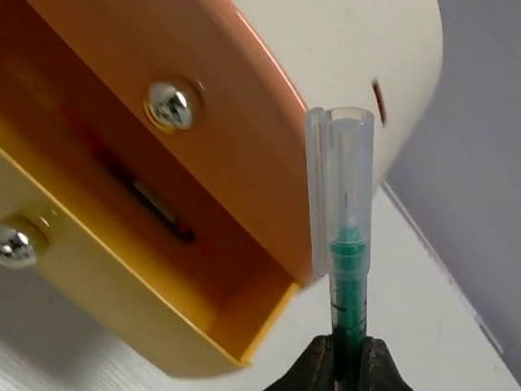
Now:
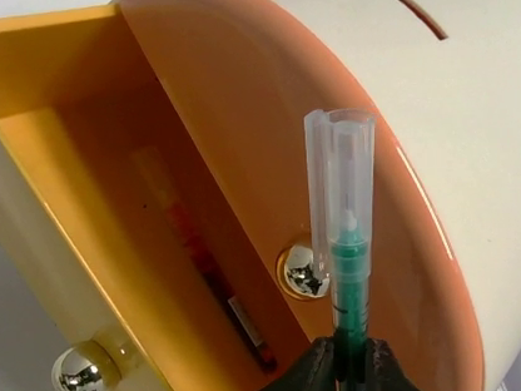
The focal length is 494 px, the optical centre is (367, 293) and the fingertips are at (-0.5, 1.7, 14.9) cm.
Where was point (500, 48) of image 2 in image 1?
out of view
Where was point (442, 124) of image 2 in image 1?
out of view
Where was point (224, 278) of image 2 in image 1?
[124, 164]
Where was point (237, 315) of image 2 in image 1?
[146, 196]
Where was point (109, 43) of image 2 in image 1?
out of view
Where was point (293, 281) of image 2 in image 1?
[162, 117]
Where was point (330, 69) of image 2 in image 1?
out of view
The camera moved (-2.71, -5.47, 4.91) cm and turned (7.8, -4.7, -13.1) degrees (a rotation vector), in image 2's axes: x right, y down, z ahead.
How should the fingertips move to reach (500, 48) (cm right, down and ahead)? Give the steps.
Match in image 1: out of view, so can't triangulate
Depth ≈ 19.7 cm
Right of the camera ≈ 5.4 cm
Down from the camera ≈ -9.9 cm
From the fingertips = (right, down, depth) - fingertips = (5.4, -9.9, 19.7) - (-0.5, 1.7, 14.9) = (5.9, -11.6, 4.8) cm
Is that point where the fingertips would close? no
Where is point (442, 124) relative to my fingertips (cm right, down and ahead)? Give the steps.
Match in image 1: out of view, so can't triangulate
Depth ≈ 15.5 cm
Right of the camera = (x - centre x) × depth / focal length = (442 - 367) × 15.5 / 494 = 2.4 cm
Down from the camera = (y - centre y) × depth / focal length = (124 - 293) × 15.5 / 494 = -5.3 cm
From the fingertips = (right, down, depth) - fingertips = (2.4, -5.3, 15.5) - (-0.5, 1.7, 14.9) = (2.9, -7.0, 0.6) cm
Is that point where the fingertips would close? no
